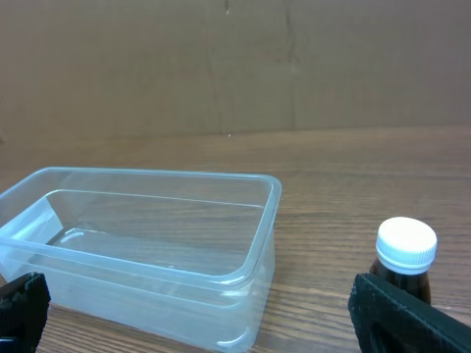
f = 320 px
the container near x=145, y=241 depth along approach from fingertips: 262 millimeters.
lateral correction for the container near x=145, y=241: Left.
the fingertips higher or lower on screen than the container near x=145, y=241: Lower.
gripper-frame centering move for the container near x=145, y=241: Left 64 millimeters, down 174 millimeters.
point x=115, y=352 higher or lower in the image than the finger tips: Lower.
